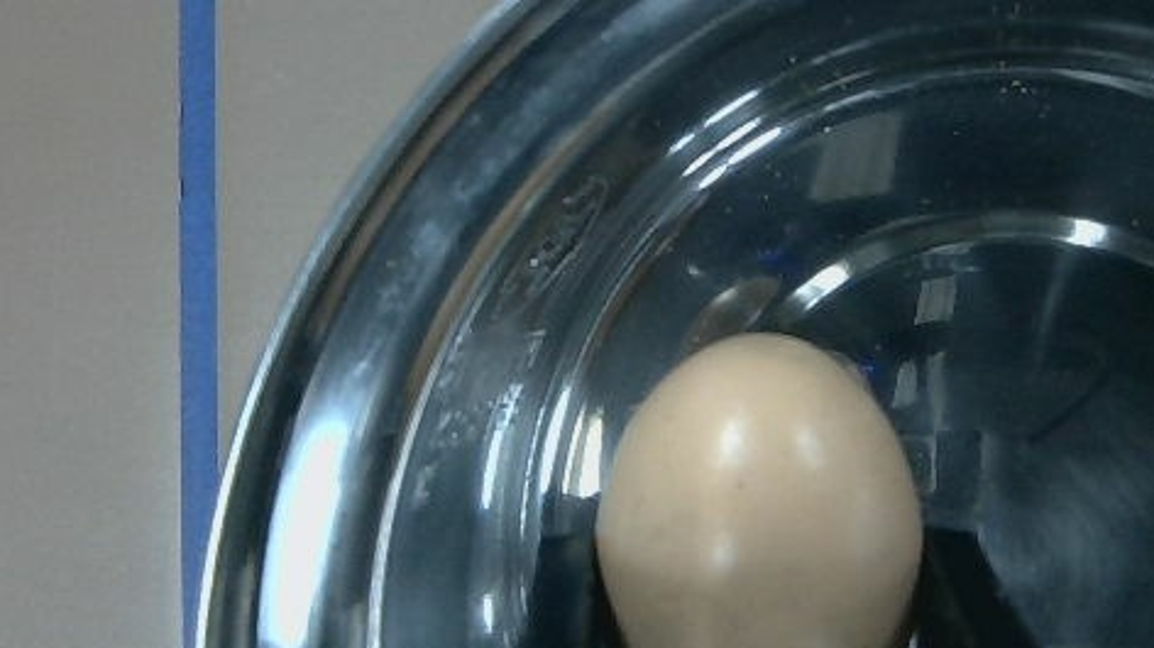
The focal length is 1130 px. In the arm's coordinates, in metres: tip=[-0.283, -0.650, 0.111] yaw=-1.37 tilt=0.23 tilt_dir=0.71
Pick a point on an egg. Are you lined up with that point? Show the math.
Egg: at (761, 507)
Where the gripper would land: (754, 605)
Gap right in the image ≈ 0.002 m
Gap up in the image ≈ 0.017 m
Image right, in the arm's axes = (cos(yaw), sin(yaw)) = (cos(-1.37), sin(-1.37)) = (0.199, -0.980)
Image up, in the arm's axes = (-sin(yaw), cos(yaw)) = (0.980, 0.199)
Move = gap right * image right + gap up * image up = 0.002 * (0.199, -0.980) + 0.017 * (0.980, 0.199) = (0.017, 0.001) m
New position = tip + move = (-0.283, -0.650) + (0.017, 0.001) = (-0.266, -0.649) m
Distance to move = sqrt(0.017^2 + 0.001^2) = 0.017 m
Lined up (within 0.02 m)? 0.017 < 0.02, so yes
